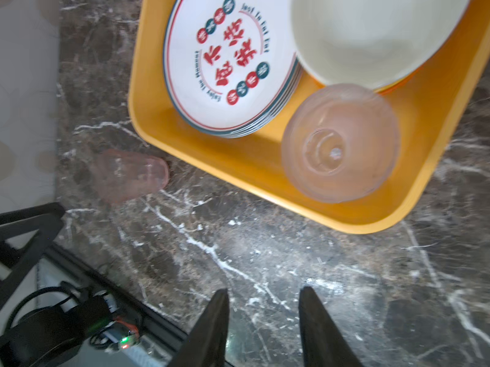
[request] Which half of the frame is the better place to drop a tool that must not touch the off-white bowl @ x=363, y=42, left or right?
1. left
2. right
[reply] 1. left
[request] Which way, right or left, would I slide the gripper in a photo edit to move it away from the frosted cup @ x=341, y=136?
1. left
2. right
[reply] 1. left
